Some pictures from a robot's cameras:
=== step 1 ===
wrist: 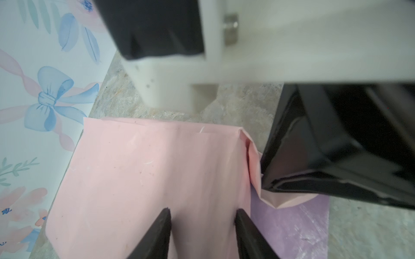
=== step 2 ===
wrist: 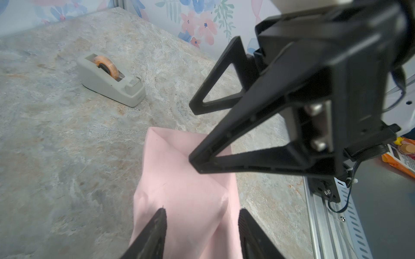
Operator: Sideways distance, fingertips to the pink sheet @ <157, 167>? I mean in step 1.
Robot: 0.04 meters left.
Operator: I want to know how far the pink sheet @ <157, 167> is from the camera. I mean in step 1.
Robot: About 0.12 meters.
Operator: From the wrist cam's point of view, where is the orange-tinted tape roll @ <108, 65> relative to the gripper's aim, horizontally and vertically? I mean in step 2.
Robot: Just 0.17 meters left and 0.07 meters up.
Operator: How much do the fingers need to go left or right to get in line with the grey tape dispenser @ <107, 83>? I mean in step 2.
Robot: 0.18 meters left to line up with the grey tape dispenser @ <107, 83>.
